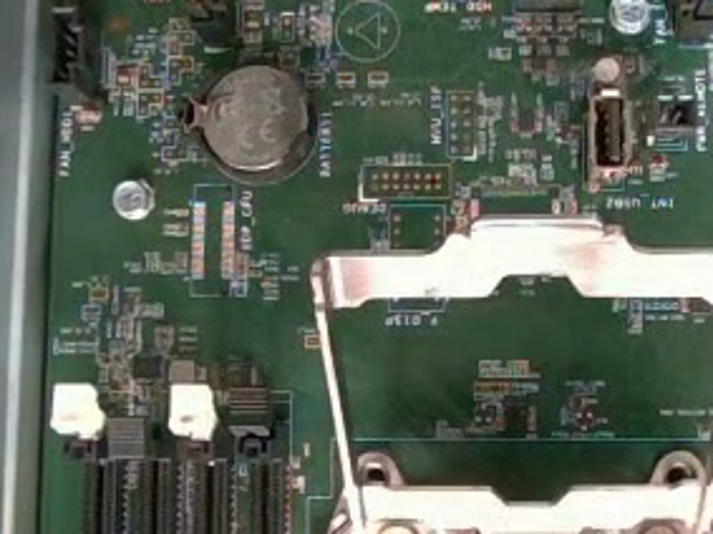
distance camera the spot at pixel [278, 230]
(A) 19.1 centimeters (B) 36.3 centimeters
A

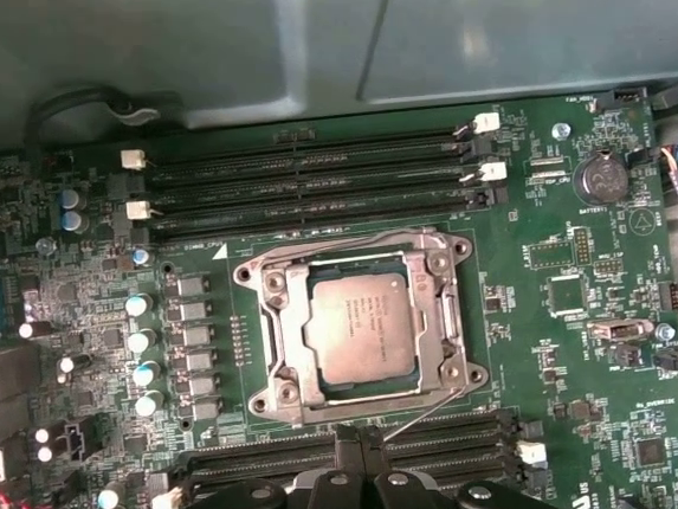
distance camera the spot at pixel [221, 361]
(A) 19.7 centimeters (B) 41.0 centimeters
A

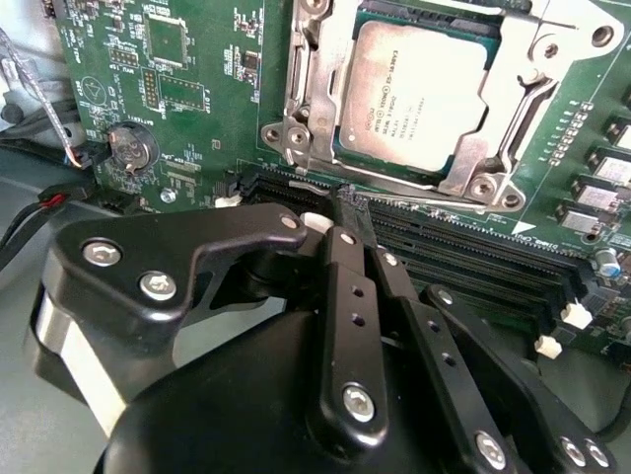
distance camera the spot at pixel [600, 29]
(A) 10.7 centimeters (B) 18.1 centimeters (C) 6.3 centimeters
A

